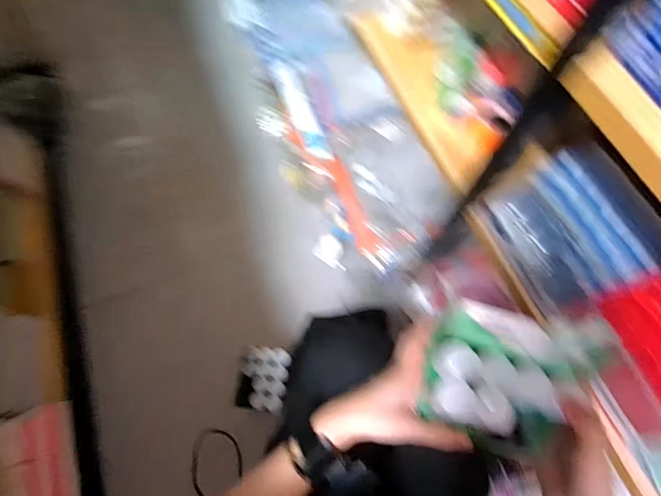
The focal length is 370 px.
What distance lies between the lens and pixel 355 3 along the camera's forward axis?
0.74 metres

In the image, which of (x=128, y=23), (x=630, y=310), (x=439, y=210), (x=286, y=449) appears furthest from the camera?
(x=128, y=23)

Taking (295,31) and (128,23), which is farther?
(128,23)

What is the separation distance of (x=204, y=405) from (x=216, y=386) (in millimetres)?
63

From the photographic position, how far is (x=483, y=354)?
1.047ft

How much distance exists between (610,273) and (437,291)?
364mm

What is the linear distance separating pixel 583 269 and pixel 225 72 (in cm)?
135.9

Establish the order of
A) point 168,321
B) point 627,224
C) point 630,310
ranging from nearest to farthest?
point 630,310, point 627,224, point 168,321

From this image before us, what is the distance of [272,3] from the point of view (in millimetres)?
1132

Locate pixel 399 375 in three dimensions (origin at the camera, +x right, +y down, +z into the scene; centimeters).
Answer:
(7.1, 13.3, 38.1)

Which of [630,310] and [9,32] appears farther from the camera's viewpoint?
[9,32]

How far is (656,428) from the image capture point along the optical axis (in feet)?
1.36

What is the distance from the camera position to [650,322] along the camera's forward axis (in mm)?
402

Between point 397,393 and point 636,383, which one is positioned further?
point 636,383

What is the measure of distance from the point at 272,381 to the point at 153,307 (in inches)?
18.33

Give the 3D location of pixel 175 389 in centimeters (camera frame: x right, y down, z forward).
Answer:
(-42.1, 38.3, 99.6)

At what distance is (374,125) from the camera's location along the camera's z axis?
815 millimetres

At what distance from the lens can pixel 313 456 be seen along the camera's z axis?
0.35 meters

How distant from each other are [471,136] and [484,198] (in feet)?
0.39

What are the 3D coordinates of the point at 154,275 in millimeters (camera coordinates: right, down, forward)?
(-521, 80, 1084)

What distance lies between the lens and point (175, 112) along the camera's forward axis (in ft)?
7.05

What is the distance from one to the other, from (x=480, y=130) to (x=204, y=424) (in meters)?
0.99

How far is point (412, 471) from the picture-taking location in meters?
0.42
